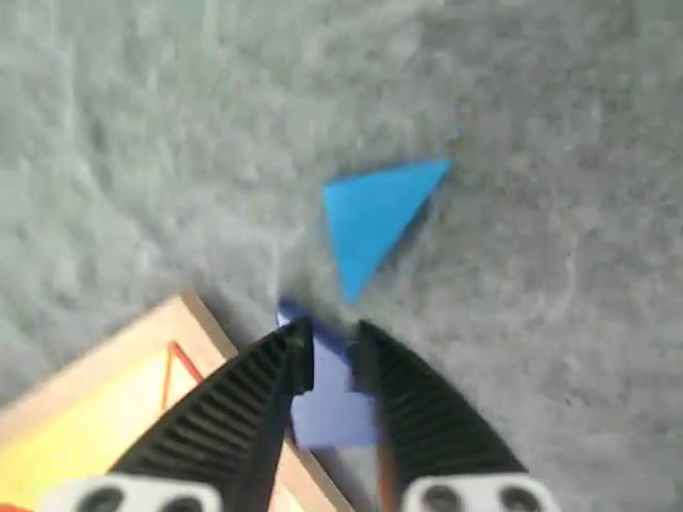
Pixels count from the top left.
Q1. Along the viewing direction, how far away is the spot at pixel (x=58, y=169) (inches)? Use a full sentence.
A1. The camera depth at the spot at pixel (x=58, y=169) is 5.8 inches.

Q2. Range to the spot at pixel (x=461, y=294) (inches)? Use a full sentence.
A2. The spot at pixel (x=461, y=294) appears at a camera distance of 5.6 inches.

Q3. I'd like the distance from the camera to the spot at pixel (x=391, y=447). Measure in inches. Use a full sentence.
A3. From the look of it, the spot at pixel (x=391, y=447) is 3.4 inches from the camera.

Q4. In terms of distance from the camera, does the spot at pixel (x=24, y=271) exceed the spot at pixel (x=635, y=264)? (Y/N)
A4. Y

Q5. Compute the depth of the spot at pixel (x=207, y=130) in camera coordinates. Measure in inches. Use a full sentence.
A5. From the viewpoint of this photo, the spot at pixel (x=207, y=130) is 5.5 inches away.

